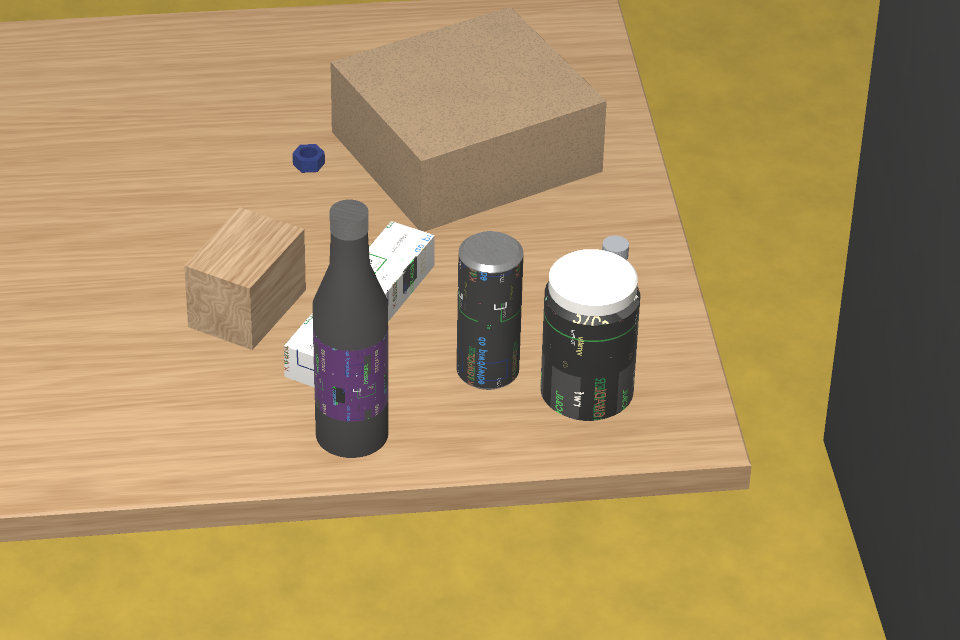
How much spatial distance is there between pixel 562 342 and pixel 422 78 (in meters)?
0.390

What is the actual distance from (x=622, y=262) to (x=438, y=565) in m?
0.899

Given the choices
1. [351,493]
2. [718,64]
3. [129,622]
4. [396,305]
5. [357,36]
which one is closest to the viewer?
[351,493]

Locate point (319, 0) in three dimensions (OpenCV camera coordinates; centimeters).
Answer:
(-22.5, -44.8, 400.4)

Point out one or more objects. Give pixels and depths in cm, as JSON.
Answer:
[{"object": "box", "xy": [467, 118], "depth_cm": 255.5}, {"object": "jar", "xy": [590, 335], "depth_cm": 230.2}]

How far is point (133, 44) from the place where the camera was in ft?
9.111

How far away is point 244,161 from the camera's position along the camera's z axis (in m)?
2.635

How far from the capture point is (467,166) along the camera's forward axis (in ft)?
8.330

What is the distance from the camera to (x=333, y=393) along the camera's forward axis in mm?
2288

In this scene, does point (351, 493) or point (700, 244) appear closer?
point (351, 493)

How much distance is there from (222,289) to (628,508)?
939 mm

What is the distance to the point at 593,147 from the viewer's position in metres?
2.607

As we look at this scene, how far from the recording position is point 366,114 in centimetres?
258.4

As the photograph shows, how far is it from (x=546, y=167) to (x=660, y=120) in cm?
122.8

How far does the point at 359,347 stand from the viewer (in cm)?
225.4

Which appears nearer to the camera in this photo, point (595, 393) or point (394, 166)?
point (595, 393)

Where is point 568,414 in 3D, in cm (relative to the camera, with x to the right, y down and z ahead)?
(7.3, 7.8, 236.1)

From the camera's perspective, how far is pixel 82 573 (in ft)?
10.271
